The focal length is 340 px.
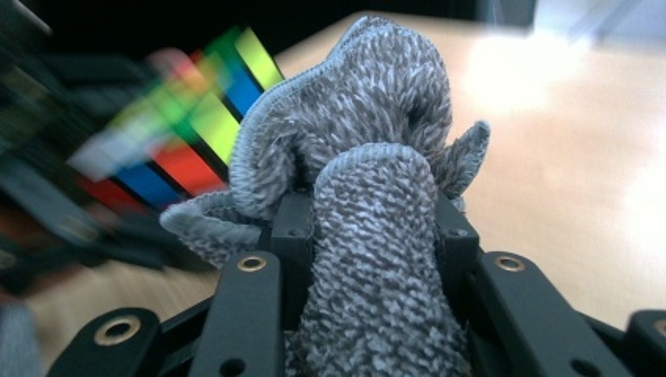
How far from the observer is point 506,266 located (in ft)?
0.236

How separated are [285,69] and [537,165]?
1.303 ft

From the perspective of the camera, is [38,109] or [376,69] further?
[38,109]

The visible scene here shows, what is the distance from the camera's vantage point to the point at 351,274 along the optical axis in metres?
0.070

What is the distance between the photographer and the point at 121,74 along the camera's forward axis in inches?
6.17

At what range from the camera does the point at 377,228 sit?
0.246 ft

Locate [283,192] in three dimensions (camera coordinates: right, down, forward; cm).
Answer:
(-1.3, 0.1, 9.4)

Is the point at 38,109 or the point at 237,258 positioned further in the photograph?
the point at 38,109

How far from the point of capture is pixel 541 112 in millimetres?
333

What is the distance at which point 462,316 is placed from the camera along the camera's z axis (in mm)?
75

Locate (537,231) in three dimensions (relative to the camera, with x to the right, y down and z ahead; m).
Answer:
(0.142, 0.030, 0.235)

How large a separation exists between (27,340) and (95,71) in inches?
8.99

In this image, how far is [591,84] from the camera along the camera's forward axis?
351 mm

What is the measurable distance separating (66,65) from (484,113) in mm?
339

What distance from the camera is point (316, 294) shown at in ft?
0.234

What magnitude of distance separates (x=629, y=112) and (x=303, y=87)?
0.352 m

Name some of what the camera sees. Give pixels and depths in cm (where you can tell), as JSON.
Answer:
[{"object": "cube", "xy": [179, 128]}, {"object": "bunched grey cloth", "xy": [369, 157], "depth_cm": 8.4}]

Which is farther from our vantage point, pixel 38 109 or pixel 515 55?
pixel 515 55
